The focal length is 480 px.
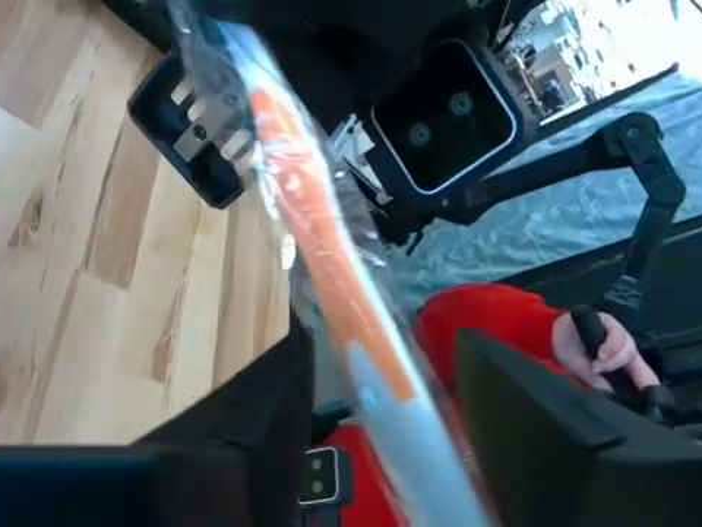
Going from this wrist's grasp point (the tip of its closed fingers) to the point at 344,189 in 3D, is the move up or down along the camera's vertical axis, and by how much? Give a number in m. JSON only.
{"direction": "up", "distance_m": 0.033}

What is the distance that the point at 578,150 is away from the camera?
2.231 feet

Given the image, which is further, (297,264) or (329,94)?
(329,94)

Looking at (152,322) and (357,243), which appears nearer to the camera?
(357,243)

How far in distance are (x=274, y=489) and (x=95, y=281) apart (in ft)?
1.075

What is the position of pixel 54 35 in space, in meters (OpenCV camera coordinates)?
(-0.261, -0.200, 0.407)

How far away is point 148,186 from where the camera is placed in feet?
1.409

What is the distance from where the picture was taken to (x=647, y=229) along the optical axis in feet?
2.050

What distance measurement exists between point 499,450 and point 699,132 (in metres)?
2.570

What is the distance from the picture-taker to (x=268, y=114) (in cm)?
8.2

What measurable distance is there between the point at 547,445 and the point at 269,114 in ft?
0.224

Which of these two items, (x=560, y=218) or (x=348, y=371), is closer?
(x=348, y=371)

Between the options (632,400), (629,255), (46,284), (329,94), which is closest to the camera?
(329,94)

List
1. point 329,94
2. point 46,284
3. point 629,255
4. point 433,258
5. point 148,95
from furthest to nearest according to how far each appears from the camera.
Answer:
point 433,258
point 629,255
point 46,284
point 148,95
point 329,94

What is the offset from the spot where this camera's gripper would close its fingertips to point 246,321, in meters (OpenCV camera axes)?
(-0.111, 0.037, 0.356)

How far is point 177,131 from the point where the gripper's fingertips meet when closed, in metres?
0.130

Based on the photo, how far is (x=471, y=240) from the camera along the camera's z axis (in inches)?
94.49

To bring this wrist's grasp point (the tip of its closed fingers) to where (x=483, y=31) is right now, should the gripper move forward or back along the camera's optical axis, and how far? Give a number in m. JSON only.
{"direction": "forward", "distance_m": 0.048}

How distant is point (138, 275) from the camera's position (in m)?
0.382

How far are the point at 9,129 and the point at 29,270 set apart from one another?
0.367ft

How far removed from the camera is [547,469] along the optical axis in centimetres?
6.8

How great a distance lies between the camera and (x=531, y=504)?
0.072 m

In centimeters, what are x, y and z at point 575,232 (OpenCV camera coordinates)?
(96.3, -13.5, 205.7)

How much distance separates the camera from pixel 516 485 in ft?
0.252

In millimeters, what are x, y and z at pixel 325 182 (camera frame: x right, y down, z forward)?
(-4, -14, 79)

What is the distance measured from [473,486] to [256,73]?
77 millimetres
